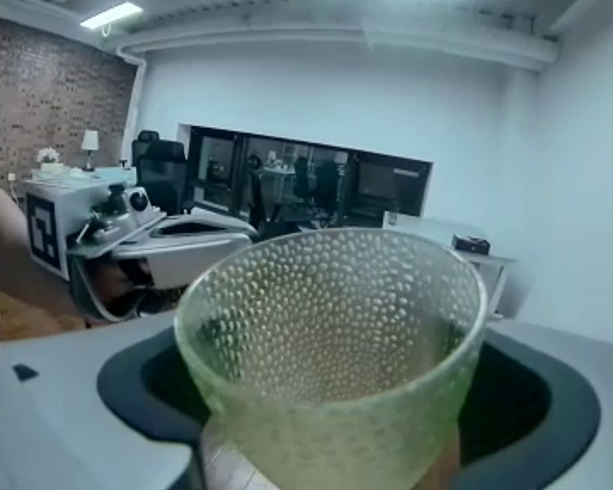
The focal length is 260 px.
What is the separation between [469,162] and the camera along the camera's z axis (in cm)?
197.8

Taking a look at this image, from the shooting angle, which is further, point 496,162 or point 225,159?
point 225,159

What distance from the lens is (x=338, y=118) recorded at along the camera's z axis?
2.33 m

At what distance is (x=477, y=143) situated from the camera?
1.90m

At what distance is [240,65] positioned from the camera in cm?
251.8

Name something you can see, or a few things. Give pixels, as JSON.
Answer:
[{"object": "cup", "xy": [336, 368]}]

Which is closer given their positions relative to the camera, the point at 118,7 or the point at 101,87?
the point at 118,7

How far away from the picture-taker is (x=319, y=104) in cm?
235.1

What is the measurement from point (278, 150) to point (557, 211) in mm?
2701

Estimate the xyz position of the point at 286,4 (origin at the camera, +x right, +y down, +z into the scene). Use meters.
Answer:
(-0.268, -2.419, 1.925)

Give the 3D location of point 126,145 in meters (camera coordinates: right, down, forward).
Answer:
(-2.855, -1.402, 3.453)

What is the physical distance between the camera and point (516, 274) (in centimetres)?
160.8

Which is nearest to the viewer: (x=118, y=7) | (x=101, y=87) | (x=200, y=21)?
(x=118, y=7)

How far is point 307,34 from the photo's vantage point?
5.580ft

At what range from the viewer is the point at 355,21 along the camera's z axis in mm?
1427

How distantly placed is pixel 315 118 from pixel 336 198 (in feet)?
2.96

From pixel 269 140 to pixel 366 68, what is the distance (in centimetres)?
137.8

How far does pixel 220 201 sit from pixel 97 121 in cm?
229.9
